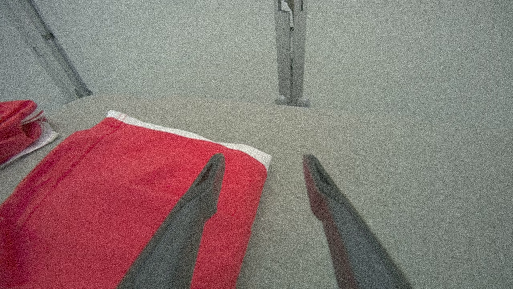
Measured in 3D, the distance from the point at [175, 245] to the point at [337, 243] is 5.3 cm.
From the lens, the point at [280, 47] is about 53.6 cm away.
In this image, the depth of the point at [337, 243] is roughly 6.6 cm.
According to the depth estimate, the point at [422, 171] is 19.1 cm from the camera.
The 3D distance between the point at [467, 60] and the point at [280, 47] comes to 42.5 cm.
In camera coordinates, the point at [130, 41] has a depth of 67.2 cm.
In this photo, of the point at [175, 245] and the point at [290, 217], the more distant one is the point at [290, 217].
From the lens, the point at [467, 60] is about 40.9 cm away.
